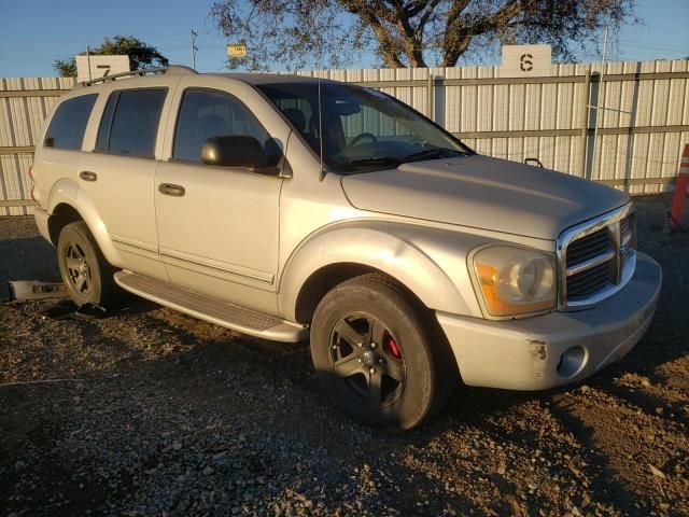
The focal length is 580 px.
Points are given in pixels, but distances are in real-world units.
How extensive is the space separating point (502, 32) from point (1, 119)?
12.4 metres

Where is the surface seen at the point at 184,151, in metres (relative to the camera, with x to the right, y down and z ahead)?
(-1.10, -0.73, 3.97)

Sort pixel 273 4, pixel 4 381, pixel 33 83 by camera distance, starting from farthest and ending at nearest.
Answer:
1. pixel 273 4
2. pixel 33 83
3. pixel 4 381

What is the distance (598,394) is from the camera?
11.2 feet

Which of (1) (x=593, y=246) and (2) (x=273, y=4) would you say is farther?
(2) (x=273, y=4)

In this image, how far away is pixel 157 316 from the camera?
5113 mm

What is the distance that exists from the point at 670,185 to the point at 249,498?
11507 mm

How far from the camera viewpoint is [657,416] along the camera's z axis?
3.13m

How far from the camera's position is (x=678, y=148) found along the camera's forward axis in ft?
37.1

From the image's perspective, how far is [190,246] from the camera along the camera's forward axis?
152 inches

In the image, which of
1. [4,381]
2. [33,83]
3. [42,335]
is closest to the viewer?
[4,381]

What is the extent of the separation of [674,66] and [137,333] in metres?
11.0

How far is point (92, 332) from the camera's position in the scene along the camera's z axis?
15.5 feet

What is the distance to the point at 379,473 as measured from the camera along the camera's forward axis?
2670mm

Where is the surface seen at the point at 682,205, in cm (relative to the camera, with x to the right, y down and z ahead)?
(449, -71, 771)

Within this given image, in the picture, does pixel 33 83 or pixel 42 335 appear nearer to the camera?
pixel 42 335

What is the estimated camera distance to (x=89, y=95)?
5035 mm

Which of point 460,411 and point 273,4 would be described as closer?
point 460,411

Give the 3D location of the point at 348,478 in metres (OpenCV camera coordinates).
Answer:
(0.02, 1.00, 2.63)

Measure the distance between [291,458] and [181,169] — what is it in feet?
6.82

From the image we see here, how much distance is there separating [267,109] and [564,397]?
8.09ft

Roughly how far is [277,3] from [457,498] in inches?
665

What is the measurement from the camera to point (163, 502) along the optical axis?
2.46m
